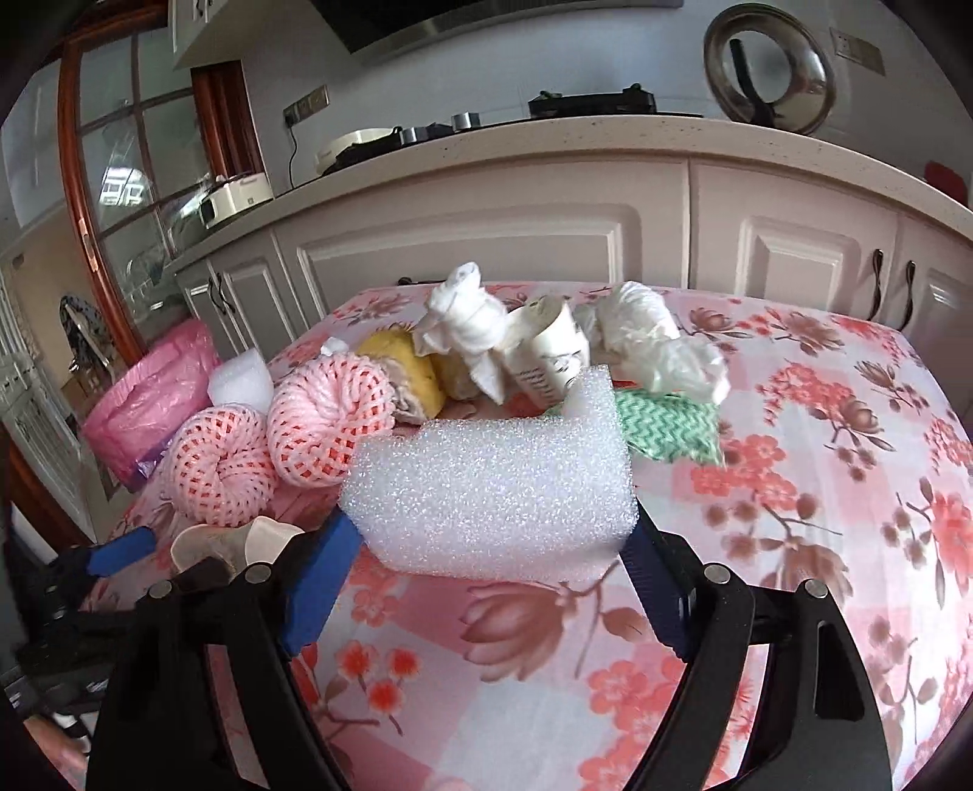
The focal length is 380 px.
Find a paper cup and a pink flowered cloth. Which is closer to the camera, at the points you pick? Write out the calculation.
Paper cup: pixel (545, 350), depth ≈ 20.3 cm
Pink flowered cloth: pixel (430, 682), depth ≈ 13.1 cm
Compare the depths: 13.1 < 20.3
Closer: pink flowered cloth
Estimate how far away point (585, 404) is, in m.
0.120
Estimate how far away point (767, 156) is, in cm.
23.7
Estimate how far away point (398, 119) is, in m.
0.898
